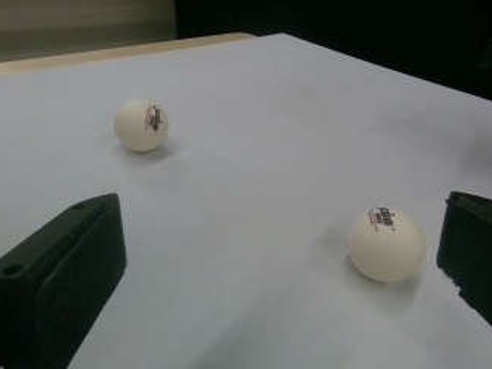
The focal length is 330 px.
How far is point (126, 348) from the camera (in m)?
0.141
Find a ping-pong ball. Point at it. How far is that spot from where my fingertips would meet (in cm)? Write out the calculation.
Where the fingertips would meet: at (276, 206), depth ≈ 11.4 cm
Ping-pong ball: at (386, 234), depth ≈ 16.5 cm
Forward = object depth − fingertip depth = 16.5 − 11.4 = 5.1 cm
Right of the fingertips ≈ 5.9 cm
Down from the fingertips ≈ 1.7 cm
Distance = √(forward² + right² + down²) = √(5.1² + 5.9² + 1.7²) = 8.0 cm
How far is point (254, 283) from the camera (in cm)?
17.5
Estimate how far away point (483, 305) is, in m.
0.071
